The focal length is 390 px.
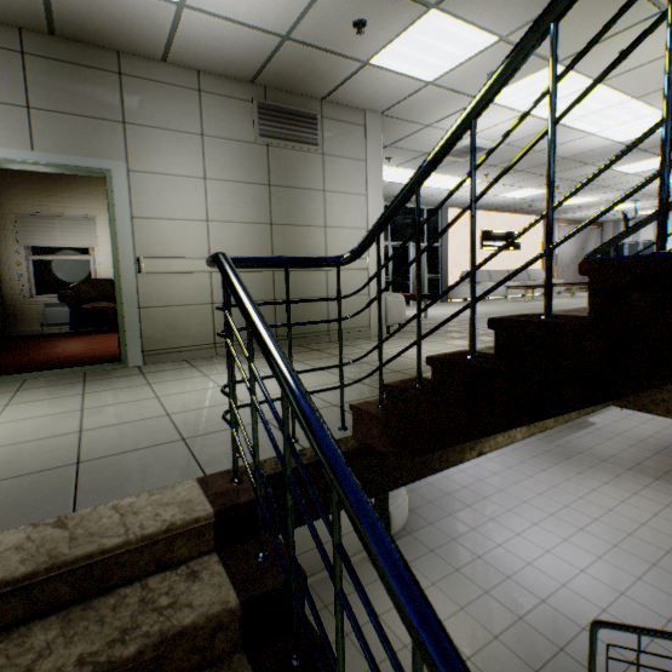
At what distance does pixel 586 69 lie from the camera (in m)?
4.70

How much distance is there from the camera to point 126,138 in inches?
155

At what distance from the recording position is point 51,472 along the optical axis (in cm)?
179

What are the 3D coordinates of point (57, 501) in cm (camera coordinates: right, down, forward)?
(-113, 67, 155)

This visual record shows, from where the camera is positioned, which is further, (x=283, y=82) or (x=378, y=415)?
(x=283, y=82)

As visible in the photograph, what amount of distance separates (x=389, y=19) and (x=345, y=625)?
6846mm

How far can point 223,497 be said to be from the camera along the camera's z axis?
5.13ft

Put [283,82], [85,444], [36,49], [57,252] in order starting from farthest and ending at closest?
[57,252] > [283,82] > [36,49] > [85,444]

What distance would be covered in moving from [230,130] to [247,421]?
3.75 metres

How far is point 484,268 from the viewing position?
15.0m

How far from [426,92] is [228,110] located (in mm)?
2603

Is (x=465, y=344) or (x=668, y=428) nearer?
(x=465, y=344)

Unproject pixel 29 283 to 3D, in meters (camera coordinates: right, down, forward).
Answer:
(-6.21, -1.06, 7.54)

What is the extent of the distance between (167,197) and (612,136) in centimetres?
772

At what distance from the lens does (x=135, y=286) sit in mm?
4124

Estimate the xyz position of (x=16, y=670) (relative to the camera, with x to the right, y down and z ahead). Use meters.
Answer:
(-0.87, 0.90, 1.05)

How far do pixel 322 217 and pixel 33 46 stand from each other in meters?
3.44

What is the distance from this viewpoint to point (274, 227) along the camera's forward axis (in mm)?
4948

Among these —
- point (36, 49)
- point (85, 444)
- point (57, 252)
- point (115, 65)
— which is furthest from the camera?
point (57, 252)

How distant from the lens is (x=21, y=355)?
5145 mm

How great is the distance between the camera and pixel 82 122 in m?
3.73

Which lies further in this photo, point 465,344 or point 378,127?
point 378,127

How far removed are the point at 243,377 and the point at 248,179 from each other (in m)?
3.94
